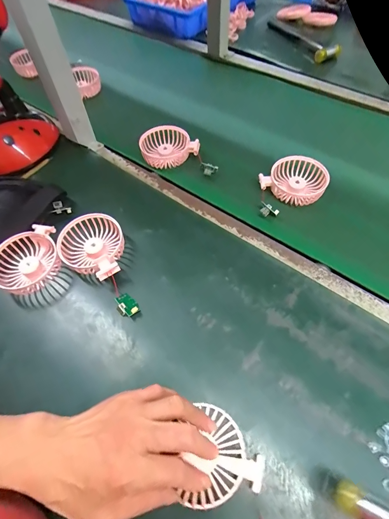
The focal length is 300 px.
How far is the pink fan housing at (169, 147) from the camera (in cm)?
53.8
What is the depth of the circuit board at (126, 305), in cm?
38.5
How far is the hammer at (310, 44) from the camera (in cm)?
75.1
